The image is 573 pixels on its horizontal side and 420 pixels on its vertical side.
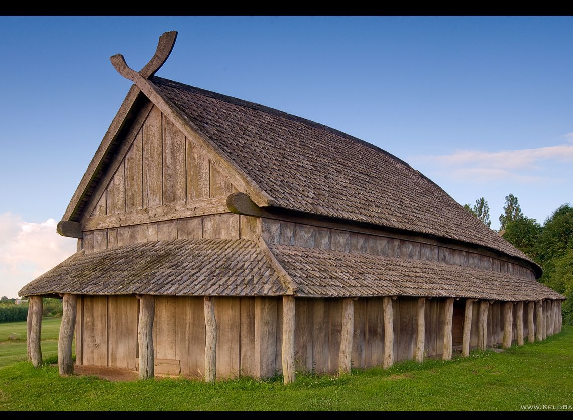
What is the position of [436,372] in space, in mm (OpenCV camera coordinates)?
(4291, 4659, 15915)

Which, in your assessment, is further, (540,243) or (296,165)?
(540,243)

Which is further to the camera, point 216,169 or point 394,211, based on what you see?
point 394,211

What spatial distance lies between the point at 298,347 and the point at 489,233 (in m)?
20.1

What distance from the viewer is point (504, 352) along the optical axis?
22.0 meters

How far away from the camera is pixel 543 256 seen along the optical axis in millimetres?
66484

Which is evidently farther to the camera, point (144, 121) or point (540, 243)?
point (540, 243)

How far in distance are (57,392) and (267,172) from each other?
7.80 metres

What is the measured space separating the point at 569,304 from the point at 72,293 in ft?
151

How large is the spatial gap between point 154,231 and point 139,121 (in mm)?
3638

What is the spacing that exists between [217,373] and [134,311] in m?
3.79

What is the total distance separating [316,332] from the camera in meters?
14.5

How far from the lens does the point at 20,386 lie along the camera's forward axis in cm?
1403

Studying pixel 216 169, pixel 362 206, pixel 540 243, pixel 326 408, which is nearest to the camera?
pixel 326 408

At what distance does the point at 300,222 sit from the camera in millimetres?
15447

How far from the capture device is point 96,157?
18380 mm

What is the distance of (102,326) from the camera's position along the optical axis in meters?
17.3

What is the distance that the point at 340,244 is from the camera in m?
16.9

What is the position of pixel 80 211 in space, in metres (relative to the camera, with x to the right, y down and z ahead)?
(-7.27, 0.06, 19.48)

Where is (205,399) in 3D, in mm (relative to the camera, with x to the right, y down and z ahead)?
(-1677, 3917, 11391)

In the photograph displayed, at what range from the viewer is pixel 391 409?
35.7ft

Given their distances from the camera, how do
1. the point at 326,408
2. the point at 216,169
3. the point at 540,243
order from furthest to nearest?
the point at 540,243 → the point at 216,169 → the point at 326,408

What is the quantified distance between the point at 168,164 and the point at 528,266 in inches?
1052
